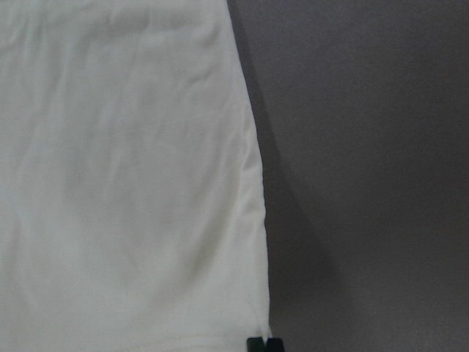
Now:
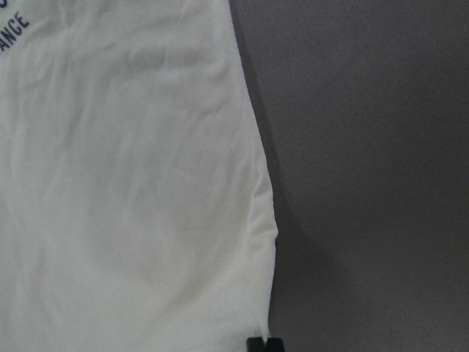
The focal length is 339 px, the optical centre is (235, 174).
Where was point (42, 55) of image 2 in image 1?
[15, 16]
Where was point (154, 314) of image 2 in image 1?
[137, 296]
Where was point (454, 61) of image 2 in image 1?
[459, 26]
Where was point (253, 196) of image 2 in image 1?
[242, 170]
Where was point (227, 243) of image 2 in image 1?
[215, 221]
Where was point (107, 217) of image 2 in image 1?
[86, 193]
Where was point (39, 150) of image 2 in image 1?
[13, 120]
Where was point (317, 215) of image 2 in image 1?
[311, 190]
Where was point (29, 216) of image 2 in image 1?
[2, 192]
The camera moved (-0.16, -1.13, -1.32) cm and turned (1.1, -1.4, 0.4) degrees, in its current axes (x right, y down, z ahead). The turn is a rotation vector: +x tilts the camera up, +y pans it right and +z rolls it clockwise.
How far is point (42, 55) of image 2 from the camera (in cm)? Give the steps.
Match in image 1: (15, 16)
Lens distortion: small
With the camera's turn undone = (15, 16) rotated by (-1.1, 1.4, -0.4) degrees = (27, 28)
Disparity in y = 28 - 55 = -27 px
Pixels from centre = 28 - 174 = -146 px
Depth = (focal length * move down - pixels from centre * move ahead) / disparity = (339 * (-1.13) - (-146) * (-1.32)) / (-27) = (-383.07 - 192.72) / (-27) = -575.79 / (-27) = 21.3 cm
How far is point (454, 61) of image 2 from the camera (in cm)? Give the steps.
Match in image 1: (459, 26)
Lens distortion: small
With the camera's turn undone = (459, 26) rotated by (-1.1, 1.4, -0.4) degrees = (468, 30)
Disparity in y = 30 - 61 = -31 px
Pixels from centre = 30 - 174 = -144 px
Depth = (focal length * move down - pixels from centre * move ahead) / disparity = (339 * (-1.13) - (-144) * (-1.32)) / (-31) = (-383.07 - 190.08) / (-31) = -573.15 / (-31) = 18.5 cm
